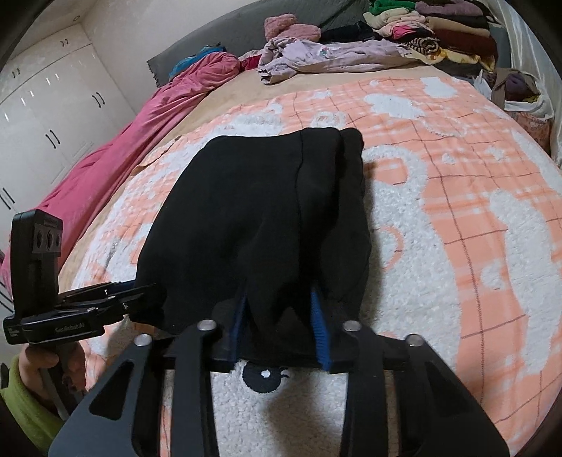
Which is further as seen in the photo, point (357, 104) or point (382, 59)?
point (382, 59)

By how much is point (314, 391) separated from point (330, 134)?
0.206 m

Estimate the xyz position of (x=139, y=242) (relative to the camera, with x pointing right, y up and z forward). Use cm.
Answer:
(-22.2, -1.8, 28.8)

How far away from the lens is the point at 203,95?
3.301 ft

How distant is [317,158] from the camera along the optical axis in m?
0.170

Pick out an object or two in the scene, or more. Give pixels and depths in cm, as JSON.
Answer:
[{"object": "blanket", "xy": [263, 374], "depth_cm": 12.3}]

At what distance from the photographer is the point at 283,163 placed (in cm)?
17.9

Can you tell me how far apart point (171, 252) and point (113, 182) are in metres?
0.705

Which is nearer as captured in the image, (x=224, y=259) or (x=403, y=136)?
(x=224, y=259)

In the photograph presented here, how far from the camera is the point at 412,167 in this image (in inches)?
7.47

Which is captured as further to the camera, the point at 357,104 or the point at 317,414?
the point at 357,104

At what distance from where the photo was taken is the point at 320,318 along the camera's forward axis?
0.283 ft

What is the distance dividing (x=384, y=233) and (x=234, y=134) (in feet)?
1.146

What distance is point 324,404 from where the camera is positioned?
9.8 cm

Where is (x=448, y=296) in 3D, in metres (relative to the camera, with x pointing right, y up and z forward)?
(0.112, -0.044, 0.105)

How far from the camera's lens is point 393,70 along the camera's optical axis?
1.398 ft

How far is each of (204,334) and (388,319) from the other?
10.9cm

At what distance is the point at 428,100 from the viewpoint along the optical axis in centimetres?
27.1
